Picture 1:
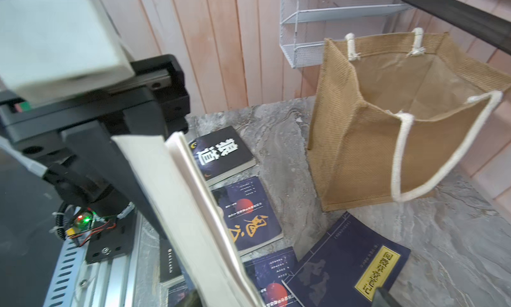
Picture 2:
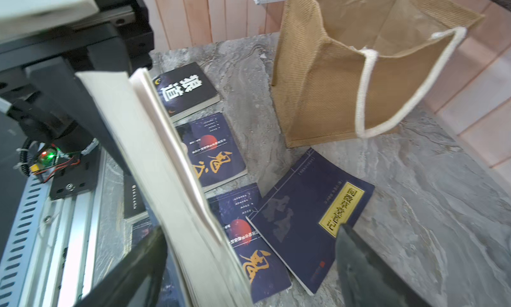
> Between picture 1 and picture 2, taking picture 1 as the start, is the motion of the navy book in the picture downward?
no
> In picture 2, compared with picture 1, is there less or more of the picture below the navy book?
more
